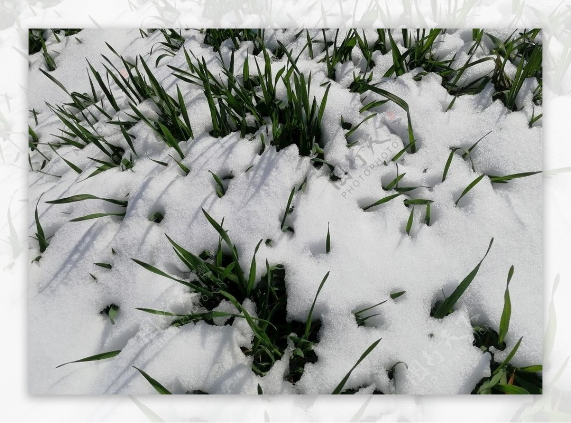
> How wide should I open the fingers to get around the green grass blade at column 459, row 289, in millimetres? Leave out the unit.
10
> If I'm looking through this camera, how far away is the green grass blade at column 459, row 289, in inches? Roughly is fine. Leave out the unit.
19
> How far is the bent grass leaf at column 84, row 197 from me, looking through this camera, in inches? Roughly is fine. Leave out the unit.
21
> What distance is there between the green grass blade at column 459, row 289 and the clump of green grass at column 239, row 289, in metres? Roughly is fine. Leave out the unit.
0.23
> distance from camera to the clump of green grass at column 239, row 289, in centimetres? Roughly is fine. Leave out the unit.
51
